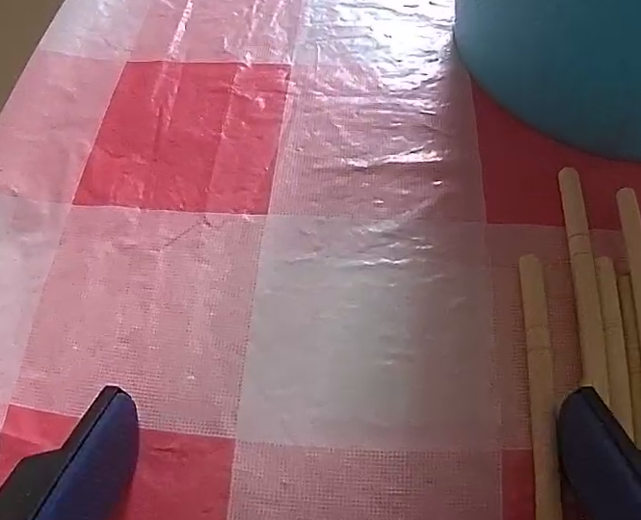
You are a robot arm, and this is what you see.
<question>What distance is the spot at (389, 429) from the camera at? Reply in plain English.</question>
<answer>The z-distance from the camera to the spot at (389, 429) is 12.0 cm.</answer>
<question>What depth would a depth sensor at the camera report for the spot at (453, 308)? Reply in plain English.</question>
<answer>Along the camera's viewing axis, the spot at (453, 308) is 13.4 cm out.</answer>
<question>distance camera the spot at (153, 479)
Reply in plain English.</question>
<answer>Looking through the camera, the spot at (153, 479) is about 11.6 cm away.</answer>
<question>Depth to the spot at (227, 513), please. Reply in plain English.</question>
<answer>The camera sees the spot at (227, 513) at a depth of 11.2 cm.</answer>
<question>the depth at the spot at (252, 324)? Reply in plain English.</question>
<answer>The range from the camera to the spot at (252, 324) is 13.4 cm.</answer>
